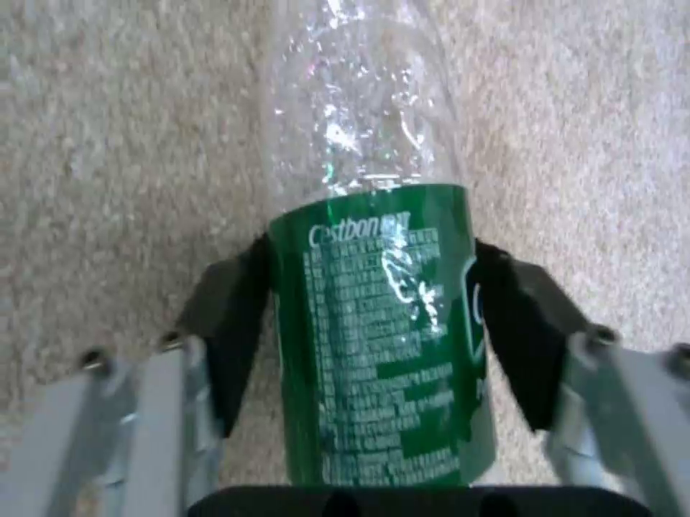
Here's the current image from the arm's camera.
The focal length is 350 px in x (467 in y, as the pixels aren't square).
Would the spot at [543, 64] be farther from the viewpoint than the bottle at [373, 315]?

Yes

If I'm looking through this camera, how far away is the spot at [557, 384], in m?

Close to 0.086m.

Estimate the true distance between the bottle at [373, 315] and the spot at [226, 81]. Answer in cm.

Estimated: 8.4cm.

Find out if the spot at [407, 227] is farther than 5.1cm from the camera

Yes

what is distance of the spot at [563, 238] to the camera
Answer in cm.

22.1cm.

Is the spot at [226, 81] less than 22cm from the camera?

Yes

